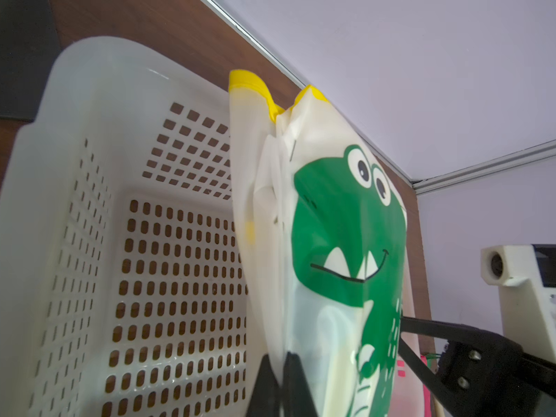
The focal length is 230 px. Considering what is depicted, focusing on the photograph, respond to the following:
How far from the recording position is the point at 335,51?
0.392m

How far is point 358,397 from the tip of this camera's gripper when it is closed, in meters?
0.058

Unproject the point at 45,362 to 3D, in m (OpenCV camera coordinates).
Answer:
(-0.095, 0.058, 0.092)

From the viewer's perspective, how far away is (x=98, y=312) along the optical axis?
0.168m

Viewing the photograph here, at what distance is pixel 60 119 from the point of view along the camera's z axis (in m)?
0.100

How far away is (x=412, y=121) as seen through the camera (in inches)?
20.38

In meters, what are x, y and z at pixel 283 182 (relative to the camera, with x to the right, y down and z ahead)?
(0.002, -0.009, 0.093)

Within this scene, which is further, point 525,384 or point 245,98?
point 525,384

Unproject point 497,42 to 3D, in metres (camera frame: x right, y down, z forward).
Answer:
(0.321, -0.228, 0.354)

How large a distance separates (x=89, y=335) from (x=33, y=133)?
0.130m

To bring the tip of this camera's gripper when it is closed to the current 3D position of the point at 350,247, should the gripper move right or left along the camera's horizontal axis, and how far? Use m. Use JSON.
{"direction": "right", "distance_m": 0.036}

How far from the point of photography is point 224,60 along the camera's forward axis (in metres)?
0.321

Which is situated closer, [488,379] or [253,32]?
[488,379]

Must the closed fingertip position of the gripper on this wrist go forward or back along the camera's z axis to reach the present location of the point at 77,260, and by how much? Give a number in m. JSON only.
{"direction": "forward", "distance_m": 0.029}

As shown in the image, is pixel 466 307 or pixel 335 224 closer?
pixel 335 224

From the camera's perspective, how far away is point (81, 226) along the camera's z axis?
0.401 ft

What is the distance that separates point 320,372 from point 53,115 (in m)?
0.148

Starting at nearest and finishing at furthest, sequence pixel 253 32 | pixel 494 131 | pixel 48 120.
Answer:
pixel 48 120 < pixel 253 32 < pixel 494 131

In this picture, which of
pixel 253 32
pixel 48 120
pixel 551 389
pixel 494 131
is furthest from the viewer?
pixel 494 131

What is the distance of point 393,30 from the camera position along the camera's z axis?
0.354 meters

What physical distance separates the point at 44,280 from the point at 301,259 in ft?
0.323

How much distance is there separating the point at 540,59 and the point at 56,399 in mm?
649

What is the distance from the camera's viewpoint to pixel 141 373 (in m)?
0.180

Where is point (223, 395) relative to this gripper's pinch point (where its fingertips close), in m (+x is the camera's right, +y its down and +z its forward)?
(-0.053, 0.113, 0.124)

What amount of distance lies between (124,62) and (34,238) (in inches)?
3.52

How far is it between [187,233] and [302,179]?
0.168 metres

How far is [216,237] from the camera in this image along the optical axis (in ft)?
0.830
